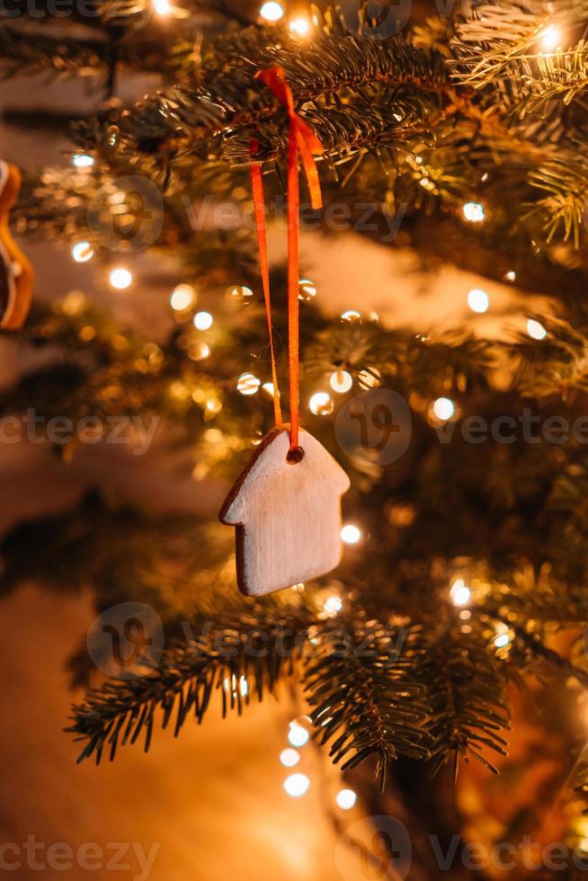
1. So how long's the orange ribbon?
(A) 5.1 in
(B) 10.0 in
A
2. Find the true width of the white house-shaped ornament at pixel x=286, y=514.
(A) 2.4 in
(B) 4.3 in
A
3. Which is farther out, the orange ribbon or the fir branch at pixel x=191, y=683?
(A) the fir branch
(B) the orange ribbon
A
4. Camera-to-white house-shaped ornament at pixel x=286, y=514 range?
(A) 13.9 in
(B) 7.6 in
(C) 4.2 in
A
